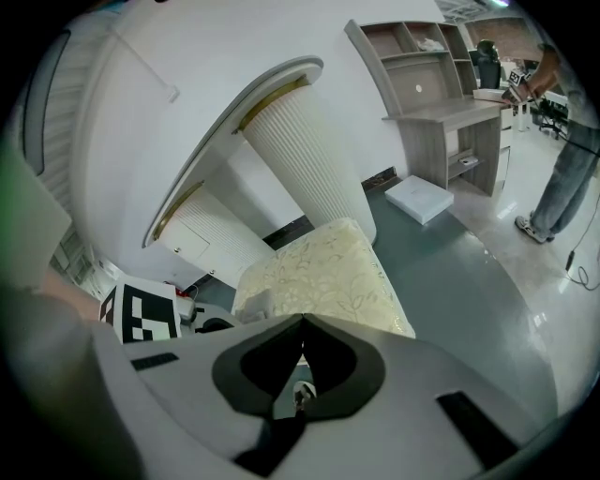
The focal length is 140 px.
- How much is the distance from point (241, 263) to the seat near (319, 273) (millimetres)?
= 666
- camera to the seat near (319, 273) distance pls
(in millimetres)
= 225
- Point (342, 175) and point (241, 263): how much farther off is the second one (millimetres)?
= 328
- Less than 1000 mm from the camera: is that where point (226, 217) is? Reply YES or NO.
= YES
- Camera-to-point (372, 123) range (millimetres)?
= 661
- Next, the distance between point (342, 175) and point (226, 217). (in millimetres)
= 646
- In three-dimensional space, how far apart are point (372, 123) and point (279, 243) (millimetres)?
= 1099
